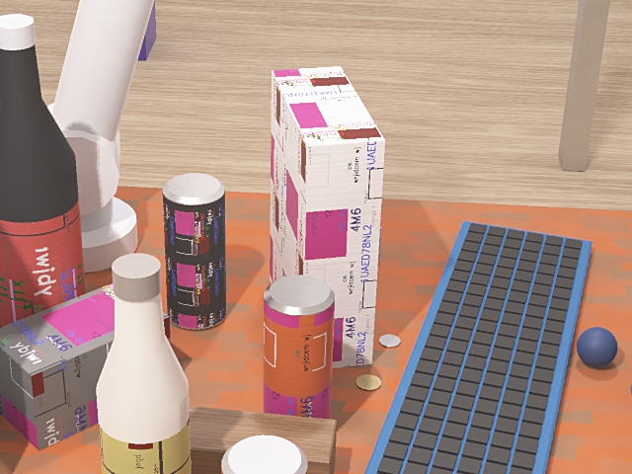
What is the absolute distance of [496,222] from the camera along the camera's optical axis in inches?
52.24

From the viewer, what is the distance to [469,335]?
1118 mm

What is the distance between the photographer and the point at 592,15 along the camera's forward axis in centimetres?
312.5

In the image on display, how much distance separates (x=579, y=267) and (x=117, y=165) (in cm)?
44.6

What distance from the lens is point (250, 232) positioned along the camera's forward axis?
129.6 centimetres

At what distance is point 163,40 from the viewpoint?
4054mm

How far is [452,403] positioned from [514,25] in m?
3.38

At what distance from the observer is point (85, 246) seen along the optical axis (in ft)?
3.94

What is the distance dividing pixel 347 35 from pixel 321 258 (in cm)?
317.3

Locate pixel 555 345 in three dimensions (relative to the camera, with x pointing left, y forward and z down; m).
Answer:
(-0.207, 1.111, 0.093)

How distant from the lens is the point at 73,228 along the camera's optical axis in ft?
3.38

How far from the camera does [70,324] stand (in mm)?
1017

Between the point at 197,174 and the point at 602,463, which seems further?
the point at 197,174

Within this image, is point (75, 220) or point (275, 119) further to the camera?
point (275, 119)

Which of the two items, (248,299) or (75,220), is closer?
(75,220)

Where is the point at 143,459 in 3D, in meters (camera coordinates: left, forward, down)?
(0.112, 0.834, 0.144)

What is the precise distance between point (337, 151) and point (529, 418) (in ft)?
0.86
